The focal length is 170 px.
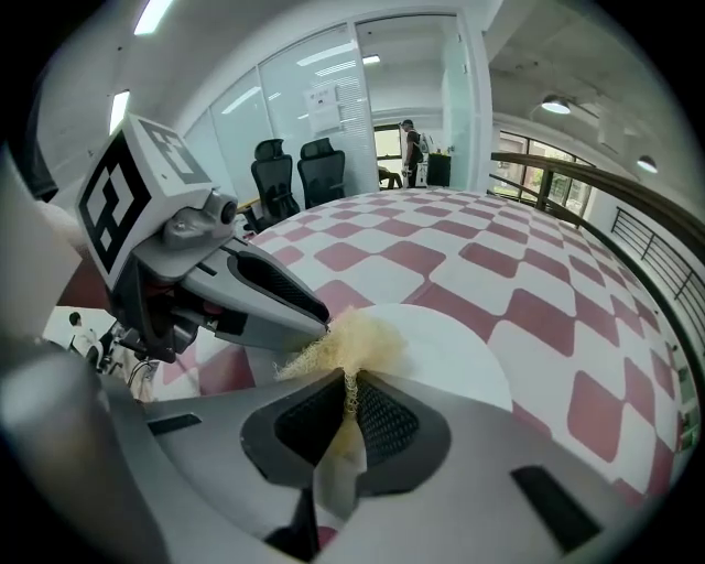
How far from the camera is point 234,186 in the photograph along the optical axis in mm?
1915

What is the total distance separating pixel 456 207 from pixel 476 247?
0.232m

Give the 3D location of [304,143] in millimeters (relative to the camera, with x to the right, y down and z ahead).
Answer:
(-497, -1485, 1373)

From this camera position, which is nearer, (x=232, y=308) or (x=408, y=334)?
(x=232, y=308)

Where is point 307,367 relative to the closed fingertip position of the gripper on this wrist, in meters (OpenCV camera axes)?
(-0.029, 0.012, 0.016)

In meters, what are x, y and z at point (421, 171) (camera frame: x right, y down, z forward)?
(1.274, -2.127, 2.568)

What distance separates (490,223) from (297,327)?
0.425m

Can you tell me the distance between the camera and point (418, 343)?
0.126 meters

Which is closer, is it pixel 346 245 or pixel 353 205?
pixel 346 245

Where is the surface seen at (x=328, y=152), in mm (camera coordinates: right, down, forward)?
(-214, -1217, 1257)

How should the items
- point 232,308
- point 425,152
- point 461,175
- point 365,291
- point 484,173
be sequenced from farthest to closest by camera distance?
point 425,152 > point 461,175 > point 484,173 > point 365,291 > point 232,308

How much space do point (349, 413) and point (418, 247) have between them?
0.774ft

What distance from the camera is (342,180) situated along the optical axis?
54.91 inches

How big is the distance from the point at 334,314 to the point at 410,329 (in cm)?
7.8

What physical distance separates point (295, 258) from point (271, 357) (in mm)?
188

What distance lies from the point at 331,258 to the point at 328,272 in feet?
0.130

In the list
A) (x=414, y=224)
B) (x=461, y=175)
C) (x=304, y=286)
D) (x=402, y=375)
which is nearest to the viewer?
(x=402, y=375)

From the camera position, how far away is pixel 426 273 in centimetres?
19.6

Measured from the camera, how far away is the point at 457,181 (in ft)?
5.212

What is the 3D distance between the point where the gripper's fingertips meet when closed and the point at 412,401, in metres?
0.054

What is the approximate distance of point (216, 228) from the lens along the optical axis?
96 millimetres

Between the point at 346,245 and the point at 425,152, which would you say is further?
the point at 425,152

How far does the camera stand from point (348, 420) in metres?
0.100

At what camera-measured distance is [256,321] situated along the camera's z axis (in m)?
0.088

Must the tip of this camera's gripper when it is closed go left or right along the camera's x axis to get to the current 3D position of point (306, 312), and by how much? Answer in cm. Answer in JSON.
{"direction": "left", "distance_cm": 2.7}

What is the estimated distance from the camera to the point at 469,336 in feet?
0.379

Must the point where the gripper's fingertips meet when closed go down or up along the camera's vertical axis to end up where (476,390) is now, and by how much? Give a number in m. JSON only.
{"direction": "down", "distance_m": 0.019}
